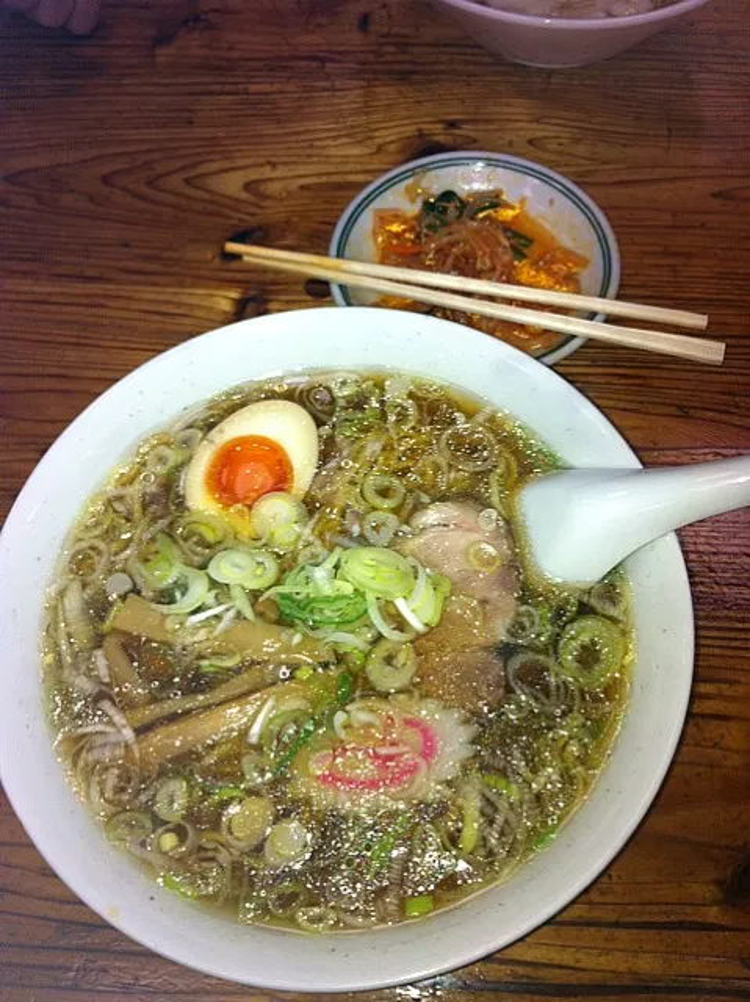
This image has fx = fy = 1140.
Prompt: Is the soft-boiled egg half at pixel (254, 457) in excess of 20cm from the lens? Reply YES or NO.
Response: YES

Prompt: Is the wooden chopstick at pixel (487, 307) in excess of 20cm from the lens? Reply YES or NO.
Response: YES

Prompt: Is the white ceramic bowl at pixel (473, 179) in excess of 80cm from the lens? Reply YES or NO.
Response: NO

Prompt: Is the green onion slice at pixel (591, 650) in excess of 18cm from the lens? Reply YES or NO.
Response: YES

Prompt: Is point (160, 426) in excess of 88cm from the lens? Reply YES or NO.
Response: NO

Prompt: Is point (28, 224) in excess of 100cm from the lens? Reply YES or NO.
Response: NO

